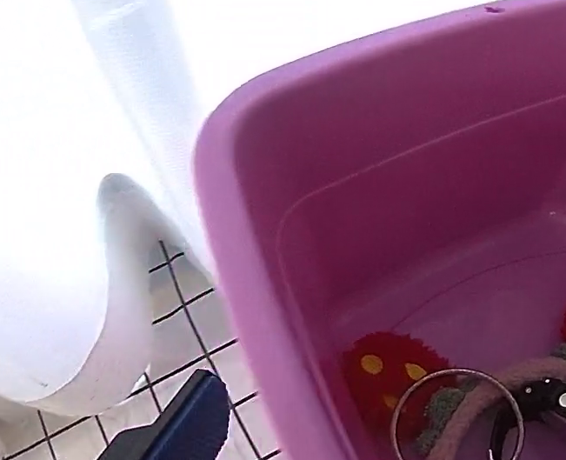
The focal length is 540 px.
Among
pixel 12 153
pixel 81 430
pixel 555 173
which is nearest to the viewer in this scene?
pixel 12 153

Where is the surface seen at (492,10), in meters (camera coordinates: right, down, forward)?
(0.086, -0.097, 0.204)

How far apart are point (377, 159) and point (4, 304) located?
18.9 centimetres

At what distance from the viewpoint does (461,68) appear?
0.712 ft

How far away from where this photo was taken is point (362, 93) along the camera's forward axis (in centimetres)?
21.1

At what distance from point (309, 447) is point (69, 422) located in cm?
27.6

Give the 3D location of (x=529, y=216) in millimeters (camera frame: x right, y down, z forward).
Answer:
(170, -10, 342)

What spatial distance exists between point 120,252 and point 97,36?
0.20 metres

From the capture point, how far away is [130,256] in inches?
13.95

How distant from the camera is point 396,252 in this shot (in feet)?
1.04

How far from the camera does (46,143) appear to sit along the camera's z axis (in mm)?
243

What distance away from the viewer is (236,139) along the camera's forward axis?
0.19 meters

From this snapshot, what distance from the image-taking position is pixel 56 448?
0.34 m

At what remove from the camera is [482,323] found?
321 mm

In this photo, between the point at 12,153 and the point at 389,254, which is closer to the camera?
the point at 12,153

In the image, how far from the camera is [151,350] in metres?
0.36

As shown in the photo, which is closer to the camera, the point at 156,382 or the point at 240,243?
the point at 240,243

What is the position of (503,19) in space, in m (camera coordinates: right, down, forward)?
(0.091, -0.092, 0.203)

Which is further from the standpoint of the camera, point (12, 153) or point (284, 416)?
point (12, 153)

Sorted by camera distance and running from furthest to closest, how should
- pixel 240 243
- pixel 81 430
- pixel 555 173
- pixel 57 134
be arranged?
pixel 81 430, pixel 555 173, pixel 57 134, pixel 240 243

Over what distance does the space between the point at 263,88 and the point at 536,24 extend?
0.13m

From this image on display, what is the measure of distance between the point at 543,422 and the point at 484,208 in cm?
13.9

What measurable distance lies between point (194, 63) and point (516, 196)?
229 millimetres
